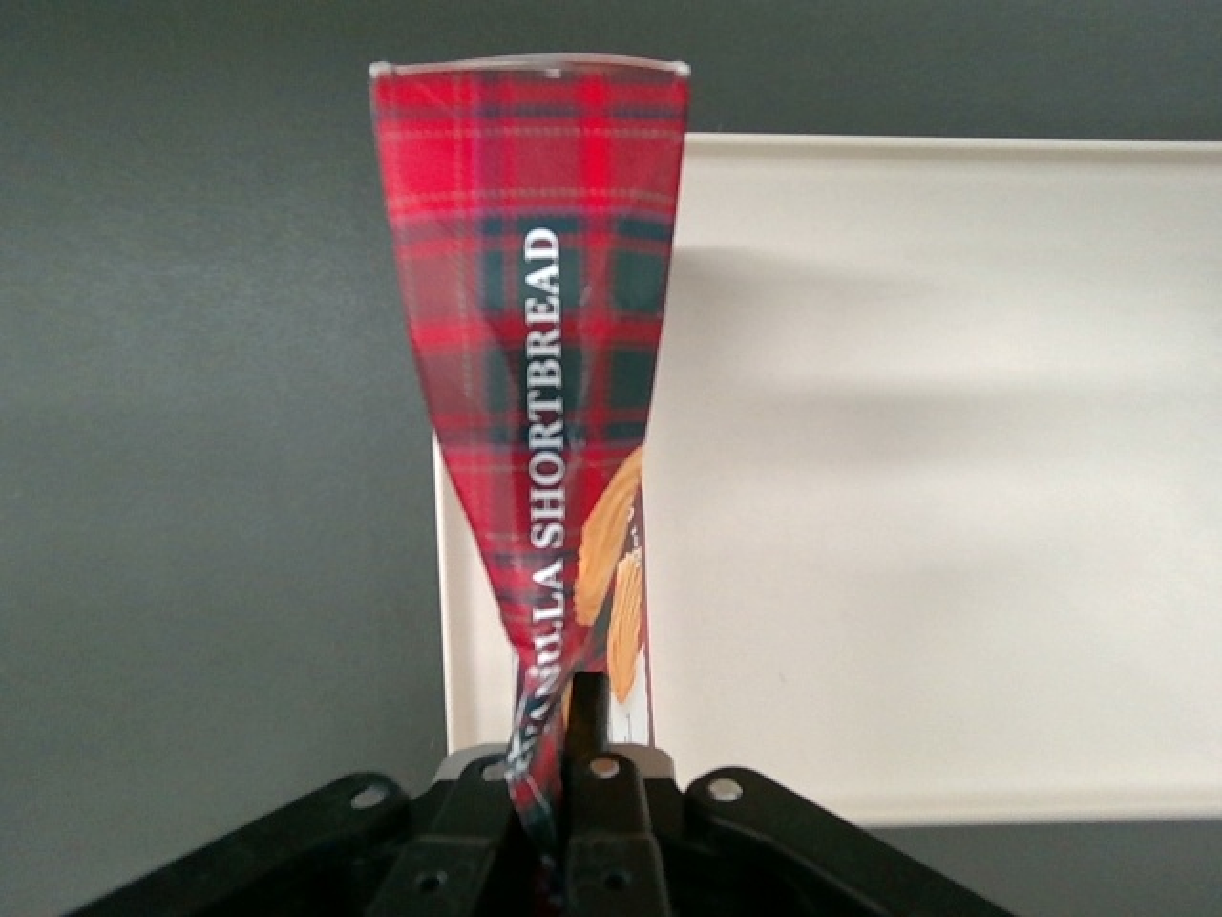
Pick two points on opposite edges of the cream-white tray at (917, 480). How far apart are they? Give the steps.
Actual span ≈ 28.1 cm
Edges: (915, 826), (928, 140)
Span in the image = √((928 - 915)² + (826 - 140)²) = 686 px
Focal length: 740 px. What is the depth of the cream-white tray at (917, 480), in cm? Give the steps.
Distance = focal length × actual span / span in the image = 740 × 28.1 / 686 = 30.3 cm
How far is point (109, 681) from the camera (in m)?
0.290
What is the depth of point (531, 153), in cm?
9.6
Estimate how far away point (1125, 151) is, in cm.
27.8
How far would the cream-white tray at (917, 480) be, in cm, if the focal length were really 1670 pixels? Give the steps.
Distance = focal length × actual span / span in the image = 1670 × 28.1 / 686 = 68.4 cm
